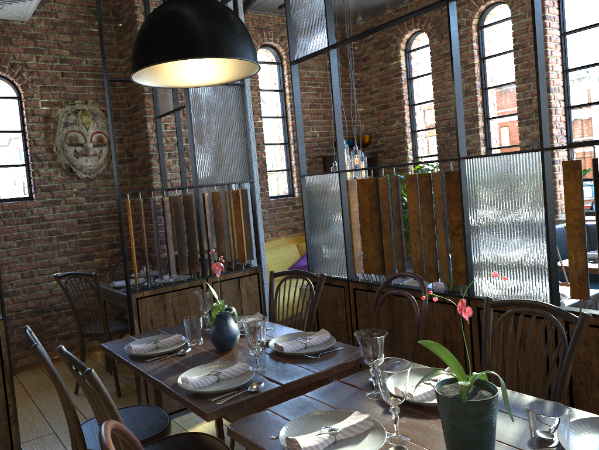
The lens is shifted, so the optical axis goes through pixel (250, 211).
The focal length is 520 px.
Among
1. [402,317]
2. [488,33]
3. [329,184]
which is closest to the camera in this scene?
[402,317]

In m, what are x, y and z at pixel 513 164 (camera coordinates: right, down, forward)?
(1.03, -0.18, 2.02)

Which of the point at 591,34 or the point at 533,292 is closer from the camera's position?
the point at 533,292

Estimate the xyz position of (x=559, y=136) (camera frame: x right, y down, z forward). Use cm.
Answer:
(287, -70, 479)

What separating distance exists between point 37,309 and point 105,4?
2.82 metres

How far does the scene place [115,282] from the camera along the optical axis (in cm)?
387

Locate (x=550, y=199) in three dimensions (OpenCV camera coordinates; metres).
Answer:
(1.11, -0.05, 1.91)

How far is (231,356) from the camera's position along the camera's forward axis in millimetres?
2047

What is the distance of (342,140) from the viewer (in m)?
2.79

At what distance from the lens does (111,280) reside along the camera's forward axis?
13.9 ft

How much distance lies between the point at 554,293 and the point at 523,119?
3.55 metres

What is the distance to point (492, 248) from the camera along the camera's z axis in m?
2.13

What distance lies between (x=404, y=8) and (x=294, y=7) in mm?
3479

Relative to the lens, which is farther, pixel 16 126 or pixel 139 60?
pixel 16 126

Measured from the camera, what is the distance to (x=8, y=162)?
14.5ft

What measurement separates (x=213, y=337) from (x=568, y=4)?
4738mm

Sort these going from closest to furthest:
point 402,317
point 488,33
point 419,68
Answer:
point 402,317
point 488,33
point 419,68

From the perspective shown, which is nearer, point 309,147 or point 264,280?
point 264,280

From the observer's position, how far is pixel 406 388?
1.26 metres

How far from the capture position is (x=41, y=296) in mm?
4452

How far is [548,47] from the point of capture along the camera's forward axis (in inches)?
185

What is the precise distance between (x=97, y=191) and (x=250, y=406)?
11.2 feet

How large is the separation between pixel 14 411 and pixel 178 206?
1.44 meters
